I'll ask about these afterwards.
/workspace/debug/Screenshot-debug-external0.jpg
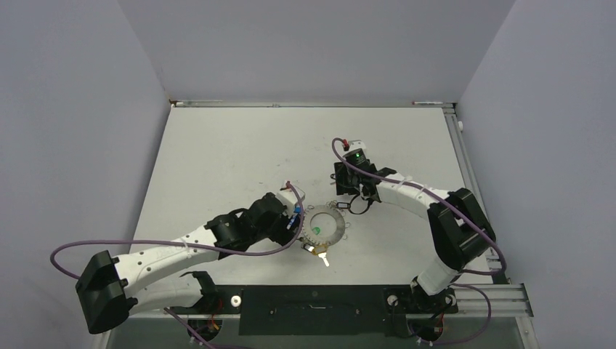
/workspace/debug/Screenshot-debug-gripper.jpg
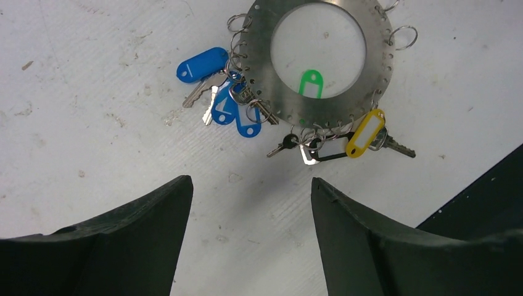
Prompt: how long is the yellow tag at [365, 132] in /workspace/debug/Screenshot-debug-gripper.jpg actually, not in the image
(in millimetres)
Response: 49

